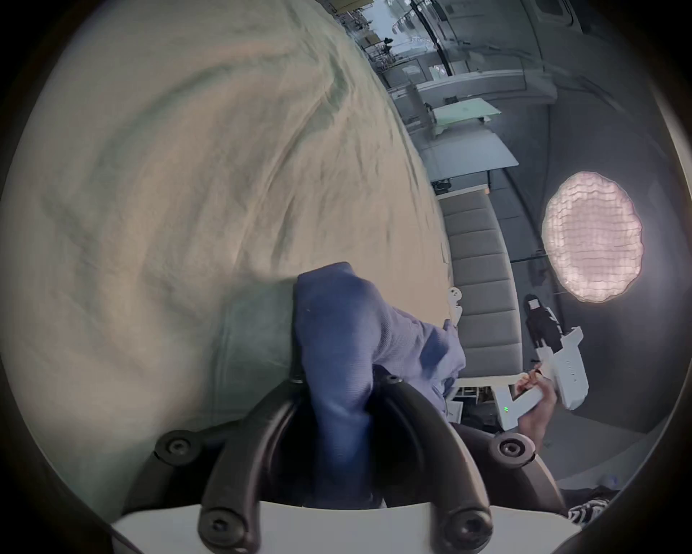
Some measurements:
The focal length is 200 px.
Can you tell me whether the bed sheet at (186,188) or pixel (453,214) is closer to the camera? the bed sheet at (186,188)
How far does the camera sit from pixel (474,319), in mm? around 838mm
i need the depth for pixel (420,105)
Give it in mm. around 2262mm
